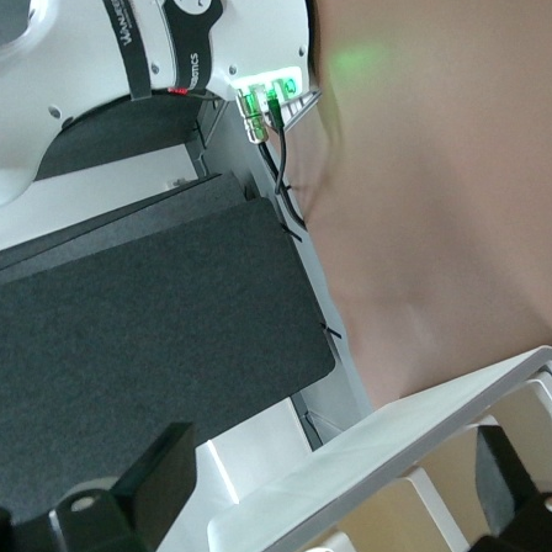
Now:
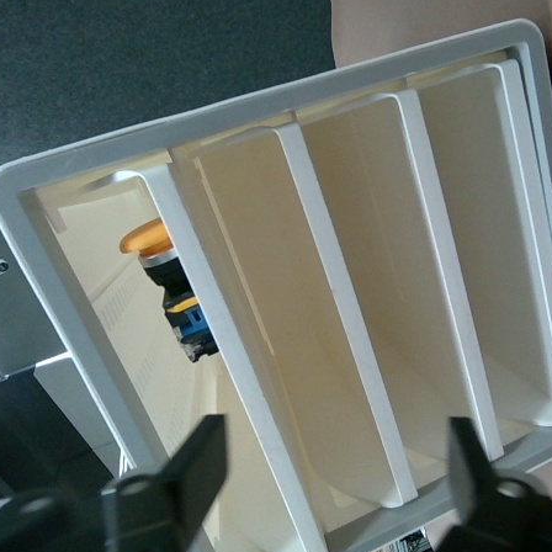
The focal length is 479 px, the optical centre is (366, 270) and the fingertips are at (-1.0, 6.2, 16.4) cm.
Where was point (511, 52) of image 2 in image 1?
[543, 367]
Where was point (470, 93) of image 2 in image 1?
[521, 400]
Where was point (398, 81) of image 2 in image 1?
[478, 413]
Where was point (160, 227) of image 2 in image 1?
out of view
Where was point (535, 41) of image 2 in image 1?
out of view
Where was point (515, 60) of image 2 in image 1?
[547, 372]
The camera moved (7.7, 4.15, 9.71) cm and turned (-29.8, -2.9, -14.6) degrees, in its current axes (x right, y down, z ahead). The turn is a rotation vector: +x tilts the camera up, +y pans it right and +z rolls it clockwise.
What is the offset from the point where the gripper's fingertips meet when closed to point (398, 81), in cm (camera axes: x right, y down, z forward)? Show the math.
Same point in image 1: (478, 413)
Lens distortion: small
Without the rotation = (478, 413) rotated by (29.8, 2.9, 14.6) degrees = (493, 187)
Disparity in y = 187 − 81 = 106 px
Pixels from centre = 187 − 270 = -83 px
Depth = (focal length × move down − pixels from centre × move ahead) / disparity = (479 × 4.15 − (-83) × 9.71) / 106 = (1987.85 − (-805.93)) / 106 = 2793.78 / 106 = 26.4 cm
Right of the camera = (x − centre x) × depth / focal length = (398 − 366) × 26.4 / 479 = 1.8 cm
Down from the camera = (y − centre y) × depth / focal length = (81 − 270) × 26.4 / 479 = -10.4 cm
Offset = (right, down, depth) − fingertips = (1.8, -10.4, 26.4) − (-1.0, 6.2, 16.4) = (2.8, -16.6, 10.0) cm
Between the fingers? no
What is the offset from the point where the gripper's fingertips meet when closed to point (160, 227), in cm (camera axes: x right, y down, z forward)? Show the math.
Same point in image 1: out of view, so can't triangulate
Depth ≈ 23.9 cm
Right of the camera = (x − centre x) × depth / focal length = (160 − 366) × 23.9 / 479 = -10.3 cm
Down from the camera = (y − centre y) × depth / focal length = (227 − 270) × 23.9 / 479 = -2.1 cm
Offset = (right, down, depth) − fingertips = (-10.3, -2.1, 23.9) − (-1.0, 6.2, 16.4) = (-9.3, -8.3, 7.5) cm
Between the fingers? no
